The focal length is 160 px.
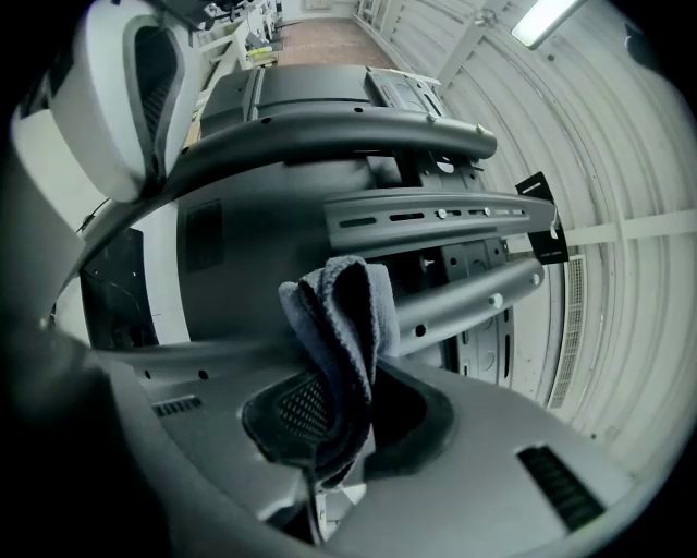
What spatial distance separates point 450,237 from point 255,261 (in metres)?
0.237

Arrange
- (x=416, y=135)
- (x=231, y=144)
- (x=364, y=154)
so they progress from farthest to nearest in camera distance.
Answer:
1. (x=364, y=154)
2. (x=416, y=135)
3. (x=231, y=144)

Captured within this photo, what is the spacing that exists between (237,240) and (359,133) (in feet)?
0.610

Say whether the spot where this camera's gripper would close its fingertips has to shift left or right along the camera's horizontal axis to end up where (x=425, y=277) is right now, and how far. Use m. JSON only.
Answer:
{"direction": "right", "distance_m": 0.095}

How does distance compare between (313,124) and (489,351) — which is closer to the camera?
(313,124)

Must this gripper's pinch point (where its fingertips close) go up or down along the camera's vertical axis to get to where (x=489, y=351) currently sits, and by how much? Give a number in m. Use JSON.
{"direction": "down", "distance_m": 0.054}

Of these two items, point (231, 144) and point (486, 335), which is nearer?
point (231, 144)

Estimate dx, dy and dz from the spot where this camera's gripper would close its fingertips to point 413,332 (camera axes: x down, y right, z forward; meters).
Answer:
(-0.005, 0.058, 0.023)

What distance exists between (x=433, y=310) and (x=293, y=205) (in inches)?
7.94

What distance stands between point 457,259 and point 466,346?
110mm

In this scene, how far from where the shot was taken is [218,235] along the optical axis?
0.176m

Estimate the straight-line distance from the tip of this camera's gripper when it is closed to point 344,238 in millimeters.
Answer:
103

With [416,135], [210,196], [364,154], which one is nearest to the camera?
[416,135]

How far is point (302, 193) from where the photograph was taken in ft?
0.659

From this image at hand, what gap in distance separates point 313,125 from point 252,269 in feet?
0.556

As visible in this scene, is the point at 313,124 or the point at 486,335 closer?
the point at 313,124

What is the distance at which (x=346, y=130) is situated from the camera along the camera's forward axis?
128 mm

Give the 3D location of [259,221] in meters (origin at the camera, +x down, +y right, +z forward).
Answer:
(-0.069, -0.118, 0.188)

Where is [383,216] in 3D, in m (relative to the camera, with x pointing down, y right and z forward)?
(-0.062, 0.033, 0.165)

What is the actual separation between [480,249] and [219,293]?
0.344m

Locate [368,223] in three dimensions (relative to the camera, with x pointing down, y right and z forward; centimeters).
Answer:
(-5.3, 1.6, 16.3)

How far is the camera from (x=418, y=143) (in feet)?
0.502

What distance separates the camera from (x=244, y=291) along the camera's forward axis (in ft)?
0.591

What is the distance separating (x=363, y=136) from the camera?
5.38 inches

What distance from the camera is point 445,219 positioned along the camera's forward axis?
0.577 feet

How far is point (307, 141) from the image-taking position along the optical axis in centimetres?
12.8

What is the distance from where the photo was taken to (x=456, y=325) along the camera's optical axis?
13.5 cm
